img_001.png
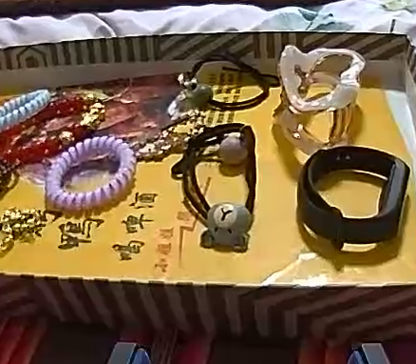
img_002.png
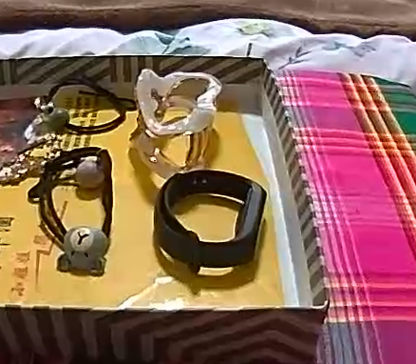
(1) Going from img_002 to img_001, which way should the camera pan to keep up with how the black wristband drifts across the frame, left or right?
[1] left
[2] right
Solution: 2
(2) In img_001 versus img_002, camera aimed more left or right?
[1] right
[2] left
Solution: 2
